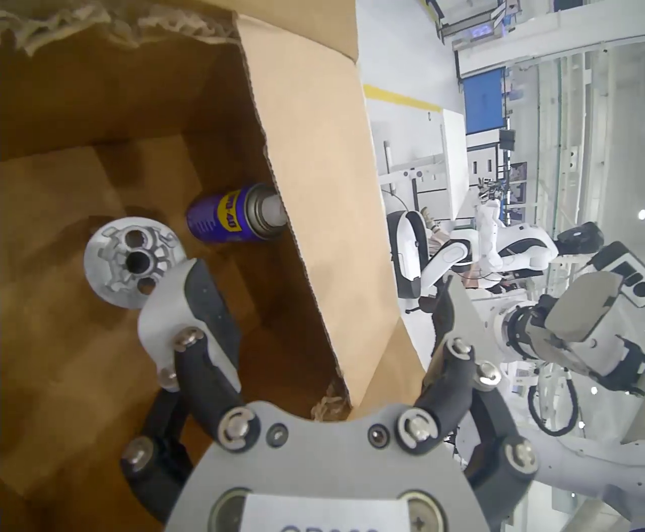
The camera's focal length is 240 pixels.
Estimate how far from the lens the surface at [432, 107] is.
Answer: Looks like 3.547 metres.
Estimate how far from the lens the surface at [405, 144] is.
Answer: Looks like 2.681 metres.
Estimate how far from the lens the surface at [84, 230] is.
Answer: Looks like 0.165 metres.
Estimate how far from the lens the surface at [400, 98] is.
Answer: Looks like 2.584 metres.
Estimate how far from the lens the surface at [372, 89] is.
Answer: Looks like 2.043 metres.
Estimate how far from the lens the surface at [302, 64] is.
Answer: Looks like 0.122 metres.
